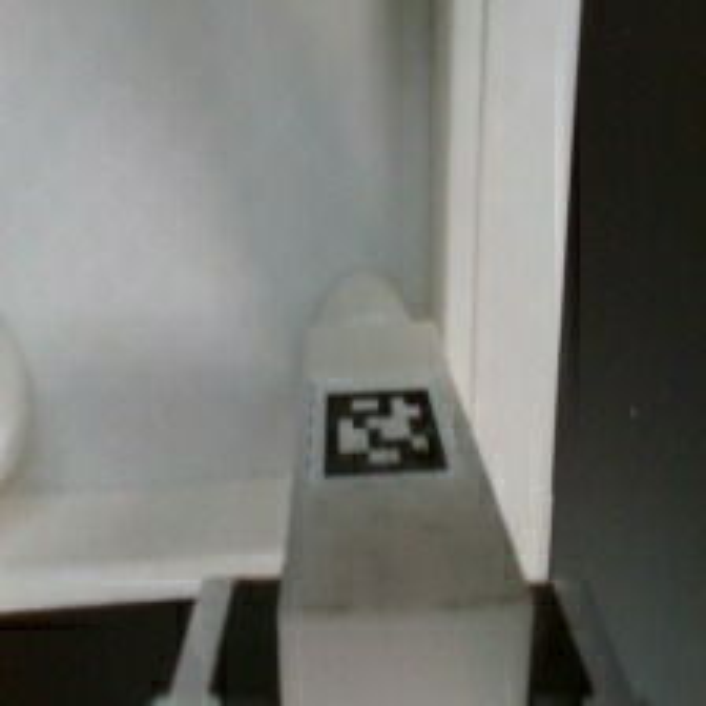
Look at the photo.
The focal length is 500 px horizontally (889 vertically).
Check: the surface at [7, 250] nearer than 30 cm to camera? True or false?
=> True.
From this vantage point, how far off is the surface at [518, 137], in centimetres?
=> 11.4
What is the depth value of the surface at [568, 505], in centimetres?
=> 16.3
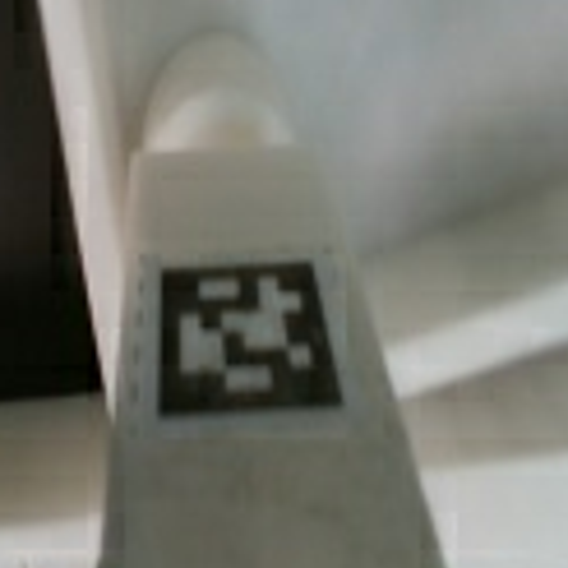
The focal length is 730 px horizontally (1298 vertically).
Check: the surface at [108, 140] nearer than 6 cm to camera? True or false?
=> False.
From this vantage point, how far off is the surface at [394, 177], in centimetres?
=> 16.3
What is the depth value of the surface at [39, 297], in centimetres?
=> 16.0
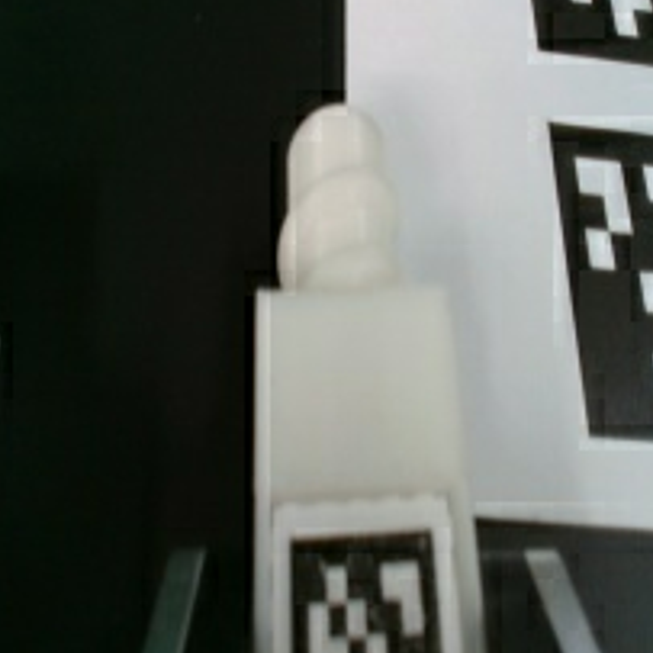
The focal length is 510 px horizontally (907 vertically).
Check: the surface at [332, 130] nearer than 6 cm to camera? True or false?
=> False.
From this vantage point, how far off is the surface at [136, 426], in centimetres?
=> 10.1
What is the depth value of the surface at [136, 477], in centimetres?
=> 9.9
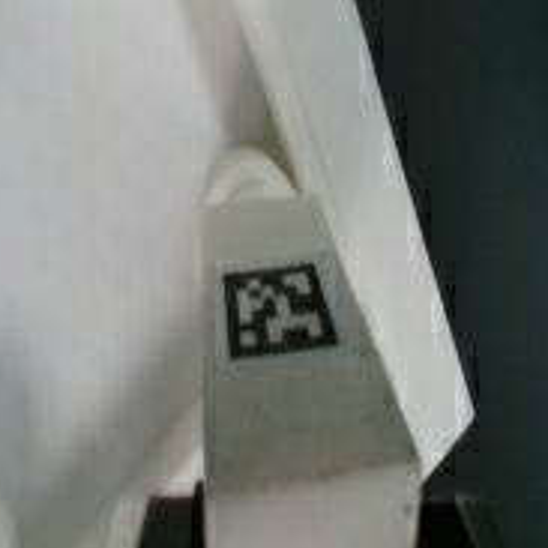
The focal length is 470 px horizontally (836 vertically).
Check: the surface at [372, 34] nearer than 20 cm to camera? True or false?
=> True.
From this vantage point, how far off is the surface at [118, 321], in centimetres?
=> 16.1
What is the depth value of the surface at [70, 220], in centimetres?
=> 15.5
